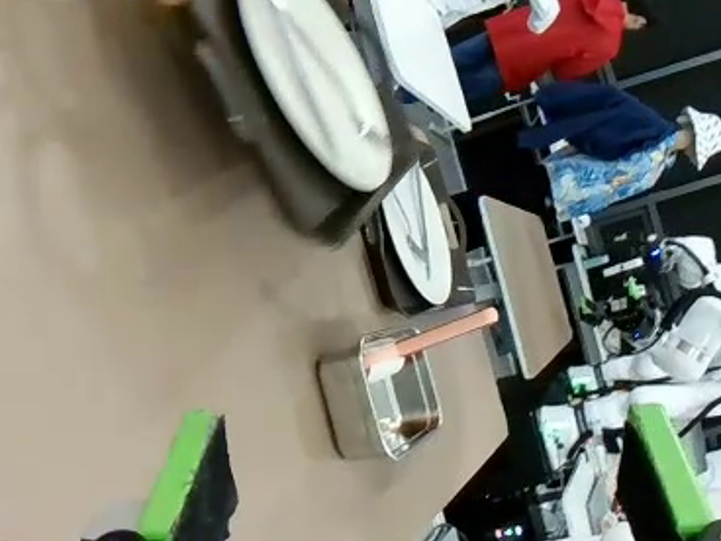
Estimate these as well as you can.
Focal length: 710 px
Q1. Estimate how far the spot at pixel <637, 138> lies from the spot at pixel <445, 428> in the physical scene. Measure in m. Answer in JSON.
A1. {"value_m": 2.2}

Q2. What's the as-the-crow-flies distance from the spot at pixel <159, 402> to the spot at pixel <575, 161>, in m? Answer in JSON.
A2. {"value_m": 2.8}

Q3. If I'm looking through this camera, how far away is the spot at pixel <614, 173>, in m? Answer in JSON.
A3. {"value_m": 2.9}

Q4. Compute the norm of the vector from the spot at pixel <290, 326> to the spot at pixel <614, 173>. Measure in m. Answer in JSON.
A4. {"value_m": 2.6}

Q5. Which of the spot at pixel <290, 326> or the spot at pixel <159, 402> is the shorter distance from the camera? Answer in JSON.
A5. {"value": "spot at pixel <159, 402>"}

Q6. is the spot at pixel <512, 320> closer than 4m to the camera
Answer in JSON.
A6. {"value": true}

Q7. The spot at pixel <445, 428> is how far from the camera, in m? Answer in JSON.
A7. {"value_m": 1.0}

